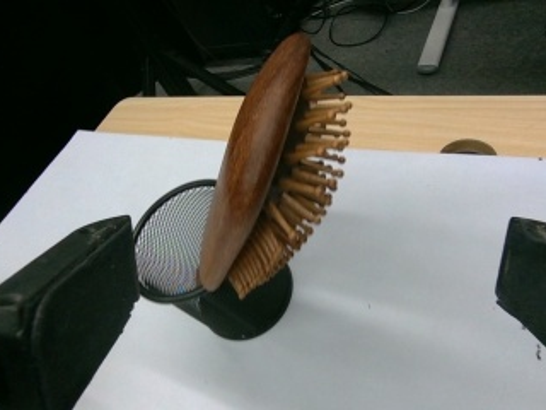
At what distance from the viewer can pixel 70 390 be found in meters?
0.065

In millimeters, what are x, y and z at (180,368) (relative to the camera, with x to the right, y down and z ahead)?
(-74, 129, 294)

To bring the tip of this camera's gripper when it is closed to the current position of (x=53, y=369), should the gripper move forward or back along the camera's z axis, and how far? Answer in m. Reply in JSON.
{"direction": "back", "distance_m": 0.052}

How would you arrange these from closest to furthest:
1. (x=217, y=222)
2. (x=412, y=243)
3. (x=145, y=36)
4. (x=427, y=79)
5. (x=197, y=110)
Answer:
(x=217, y=222)
(x=412, y=243)
(x=197, y=110)
(x=427, y=79)
(x=145, y=36)

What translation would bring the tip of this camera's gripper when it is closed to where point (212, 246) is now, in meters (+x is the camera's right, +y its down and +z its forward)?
(-0.036, 0.008, 0.035)

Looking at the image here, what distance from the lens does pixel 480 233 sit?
0.267m

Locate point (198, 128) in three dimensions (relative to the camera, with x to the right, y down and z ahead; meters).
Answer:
(-0.101, -0.104, 0.508)

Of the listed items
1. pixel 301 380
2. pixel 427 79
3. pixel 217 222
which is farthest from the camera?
pixel 427 79

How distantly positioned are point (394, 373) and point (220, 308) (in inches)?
4.75

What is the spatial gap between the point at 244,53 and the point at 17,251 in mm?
1502

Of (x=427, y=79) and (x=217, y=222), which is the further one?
(x=427, y=79)

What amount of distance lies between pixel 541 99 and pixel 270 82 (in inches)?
13.39

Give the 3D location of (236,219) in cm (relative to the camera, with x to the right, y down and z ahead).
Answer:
(-1.1, 0.5, 11.7)

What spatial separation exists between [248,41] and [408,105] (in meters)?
1.459

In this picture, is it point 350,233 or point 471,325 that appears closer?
point 471,325

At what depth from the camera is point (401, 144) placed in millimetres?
368

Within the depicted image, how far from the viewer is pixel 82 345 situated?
0.221ft

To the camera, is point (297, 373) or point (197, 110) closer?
point (297, 373)

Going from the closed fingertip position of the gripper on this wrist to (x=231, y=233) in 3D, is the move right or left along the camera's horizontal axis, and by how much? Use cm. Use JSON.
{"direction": "left", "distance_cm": 2.5}

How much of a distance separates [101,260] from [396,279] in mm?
239

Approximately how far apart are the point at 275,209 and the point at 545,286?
2.97 inches

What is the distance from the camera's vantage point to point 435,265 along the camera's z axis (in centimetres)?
26.6

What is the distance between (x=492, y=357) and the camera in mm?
223

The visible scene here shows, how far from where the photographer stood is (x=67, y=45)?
137.0cm

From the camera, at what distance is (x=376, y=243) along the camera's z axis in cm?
29.3

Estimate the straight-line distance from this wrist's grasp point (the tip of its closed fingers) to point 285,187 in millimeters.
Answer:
20

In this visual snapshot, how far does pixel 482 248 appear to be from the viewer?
0.855 ft
